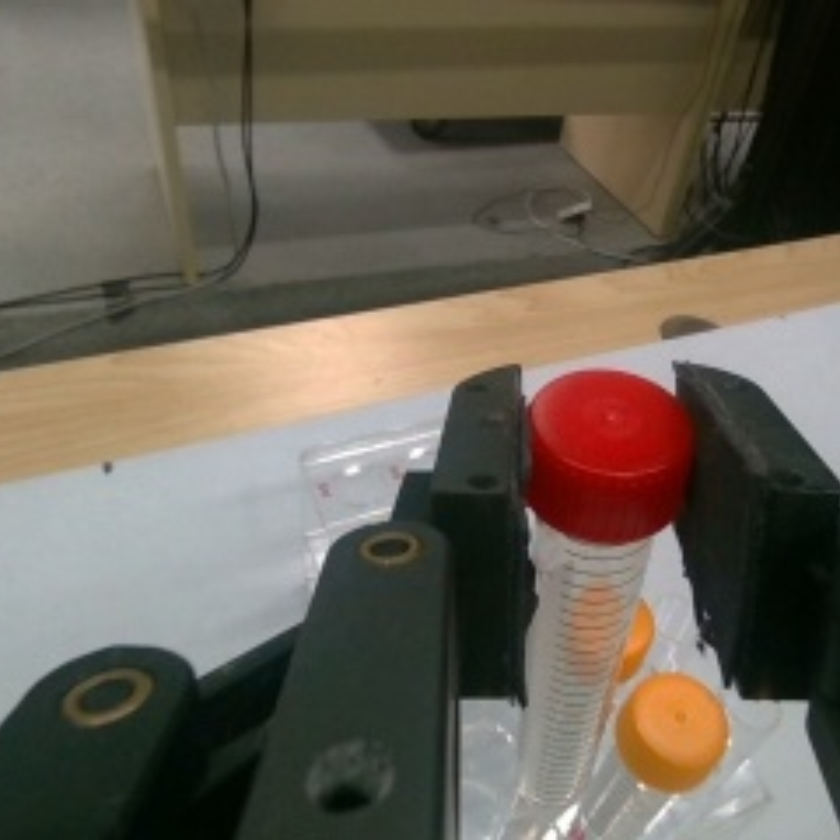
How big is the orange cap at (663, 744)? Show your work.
Actual span: about 2.1 cm
Edge pixels: (642, 777), (702, 687)
Span in pixels = sqrt((702 - 642)^2 + (777 - 687)^2) = 108 px
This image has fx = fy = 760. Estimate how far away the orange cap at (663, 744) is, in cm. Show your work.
Depth = focal length * actual span / span in pixels = 760 * 2.1 / 108 = 14.8 cm
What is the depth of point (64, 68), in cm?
227.2
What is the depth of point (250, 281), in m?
1.59
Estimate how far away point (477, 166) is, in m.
2.17
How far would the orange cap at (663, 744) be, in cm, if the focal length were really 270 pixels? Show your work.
Depth = focal length * actual span / span in pixels = 270 * 2.1 / 108 = 5.2 cm
